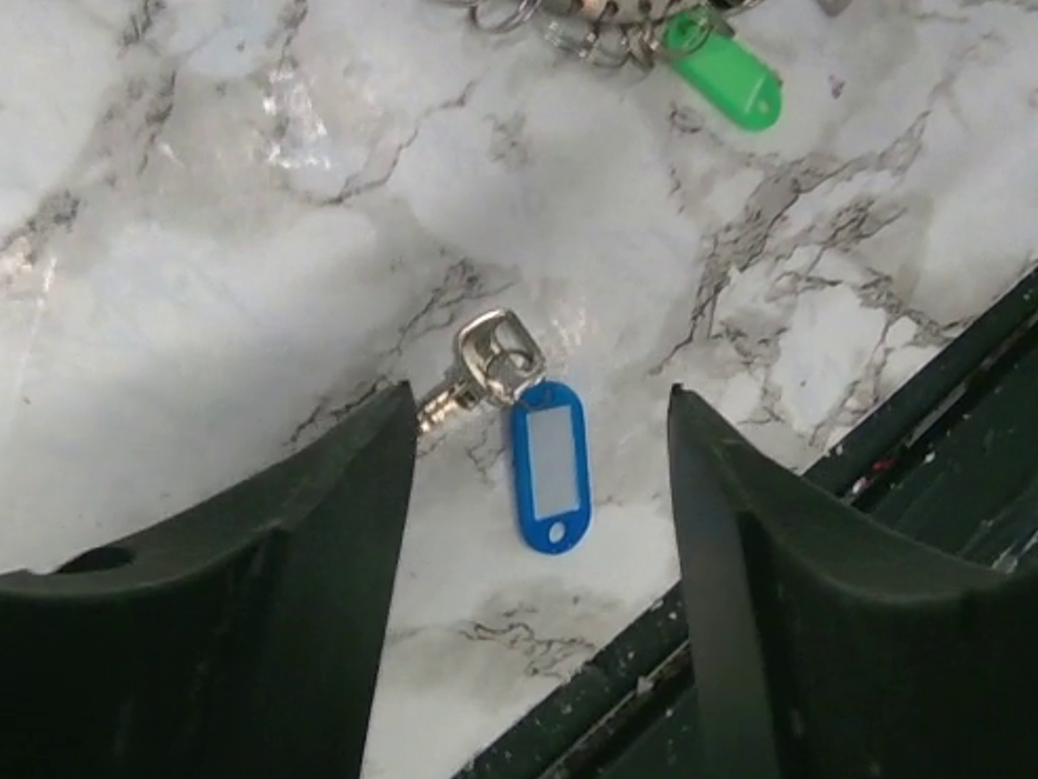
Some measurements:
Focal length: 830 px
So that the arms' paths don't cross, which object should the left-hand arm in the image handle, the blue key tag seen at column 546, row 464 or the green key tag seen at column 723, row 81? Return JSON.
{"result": "the blue key tag"}
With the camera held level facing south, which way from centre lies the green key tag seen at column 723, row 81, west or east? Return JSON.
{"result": "west"}
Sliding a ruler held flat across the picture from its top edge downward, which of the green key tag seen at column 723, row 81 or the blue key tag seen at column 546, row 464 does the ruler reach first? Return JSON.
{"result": "the green key tag"}
